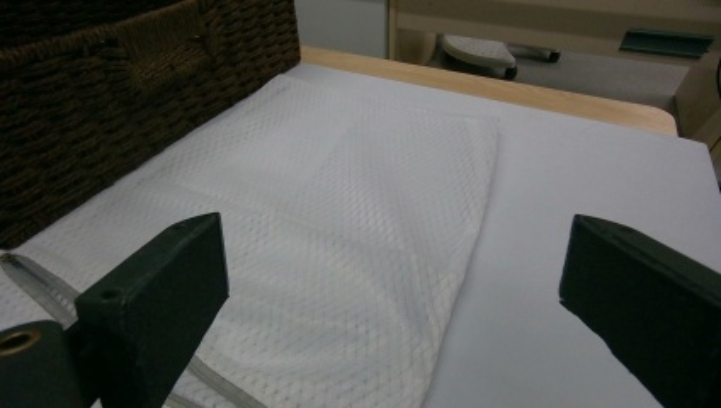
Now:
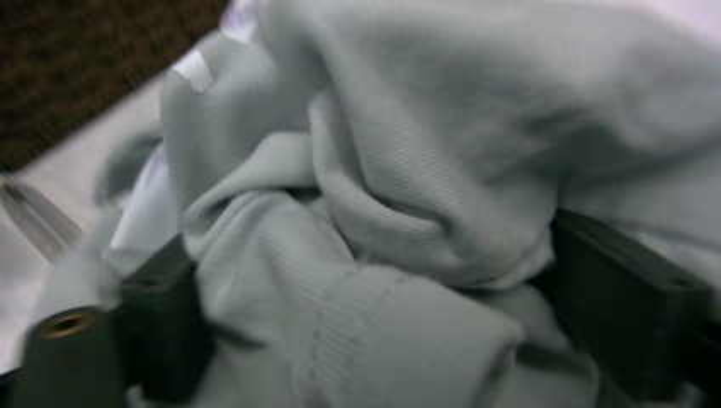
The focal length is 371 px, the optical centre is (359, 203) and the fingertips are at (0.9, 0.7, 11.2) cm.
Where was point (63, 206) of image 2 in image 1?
[50, 268]
